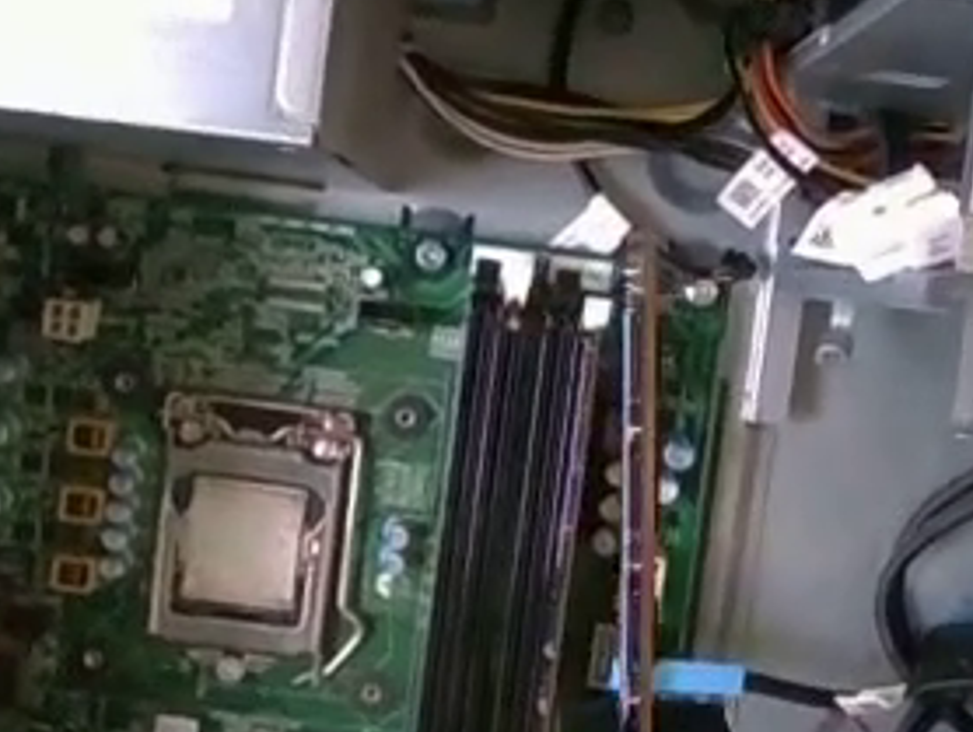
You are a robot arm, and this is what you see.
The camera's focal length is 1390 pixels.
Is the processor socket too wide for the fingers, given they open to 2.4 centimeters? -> yes
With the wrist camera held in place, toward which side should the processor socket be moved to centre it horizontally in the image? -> right
